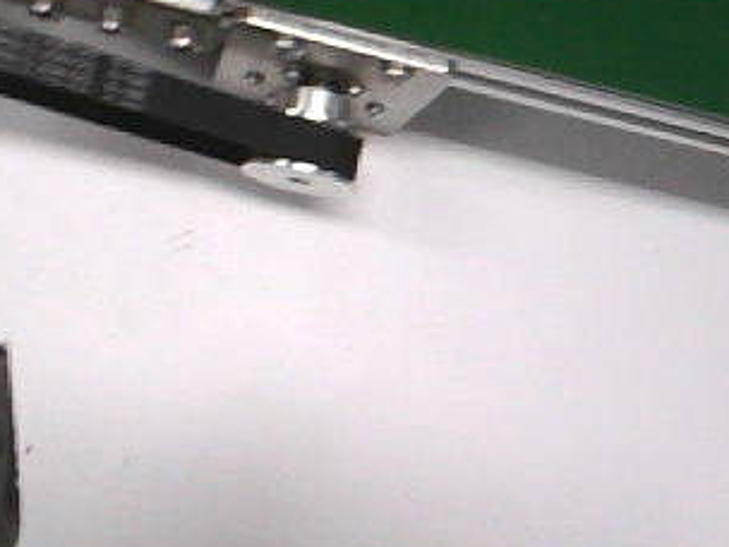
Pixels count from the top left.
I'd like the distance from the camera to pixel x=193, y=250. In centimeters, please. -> 30.6 cm or so.
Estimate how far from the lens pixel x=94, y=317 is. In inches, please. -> Its depth is about 11.8 in.
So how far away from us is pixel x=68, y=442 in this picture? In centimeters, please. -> 29.7 cm, roughly.
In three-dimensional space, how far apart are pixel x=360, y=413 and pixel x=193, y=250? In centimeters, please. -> Somewhere around 6.0 cm.
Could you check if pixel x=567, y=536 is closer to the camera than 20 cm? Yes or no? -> No.
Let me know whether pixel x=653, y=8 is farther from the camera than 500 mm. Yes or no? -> No.
